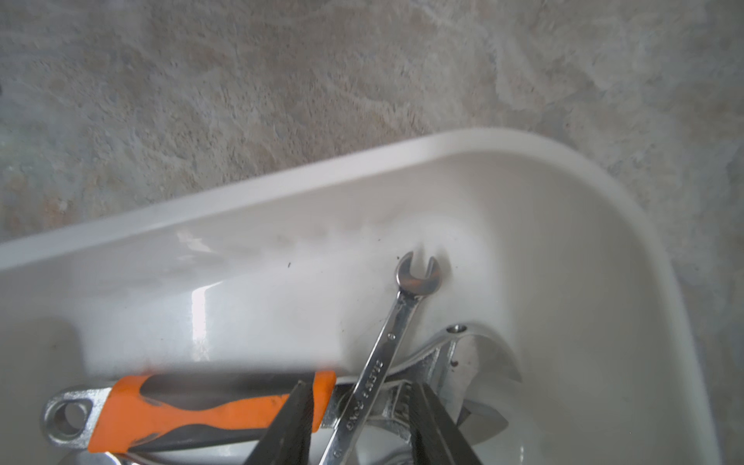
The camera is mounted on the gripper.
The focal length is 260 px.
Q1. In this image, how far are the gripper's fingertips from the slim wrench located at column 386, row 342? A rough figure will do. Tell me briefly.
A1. Around 3 centimetres, I'd say.

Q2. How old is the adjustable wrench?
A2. Can't tell its age from a photo.

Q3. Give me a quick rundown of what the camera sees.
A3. A white plastic tub sits on a mottled grey-brown surface with metal hand tools inside. An adjustable wrench with an orange and black handle lies along the bottom, and a slim silver wrench rests across it. Dark gripper fingertips show at the lower edge.

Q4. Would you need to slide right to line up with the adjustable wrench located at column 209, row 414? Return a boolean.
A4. False

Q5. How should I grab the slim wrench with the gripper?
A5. Close the fingers across its narrow shank near the exposed open end, then lift it straight up clear of the tool beneath.

